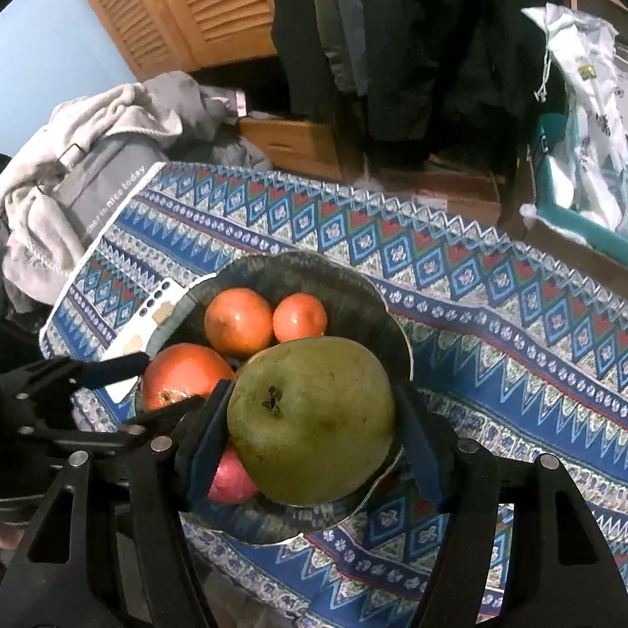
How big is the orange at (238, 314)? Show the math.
Actual size ≈ 6.1 cm
Edge pixels: (238, 288), (238, 358)
Size in pixels = 358 − 288 = 70 px
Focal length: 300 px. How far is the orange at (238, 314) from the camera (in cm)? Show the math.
Distance from the camera = focal length × actual size ÷ size in pixels = 300 × 6.1 ÷ 70 = 26.1 cm
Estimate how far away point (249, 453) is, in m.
0.091
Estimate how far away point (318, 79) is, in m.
0.419
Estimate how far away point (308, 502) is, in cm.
9.4
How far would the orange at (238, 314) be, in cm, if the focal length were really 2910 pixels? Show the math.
Distance from the camera = focal length × actual size ÷ size in pixels = 2910 × 6.1 ÷ 70 = 253.6 cm
